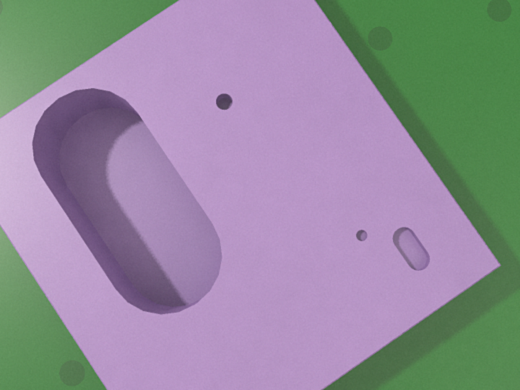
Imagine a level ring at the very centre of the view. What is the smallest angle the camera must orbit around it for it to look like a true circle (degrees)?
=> 4
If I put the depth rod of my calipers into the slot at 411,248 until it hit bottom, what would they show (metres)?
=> 0.006
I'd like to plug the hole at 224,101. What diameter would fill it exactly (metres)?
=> 0.007
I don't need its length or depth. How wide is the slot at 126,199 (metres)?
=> 0.045
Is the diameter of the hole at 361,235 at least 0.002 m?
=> yes
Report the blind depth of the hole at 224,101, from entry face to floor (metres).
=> 0.008
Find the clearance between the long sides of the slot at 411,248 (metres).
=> 0.009
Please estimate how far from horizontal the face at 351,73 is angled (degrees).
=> 0
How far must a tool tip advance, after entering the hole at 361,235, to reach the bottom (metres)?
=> 0.004
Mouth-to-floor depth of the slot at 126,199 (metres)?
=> 0.039
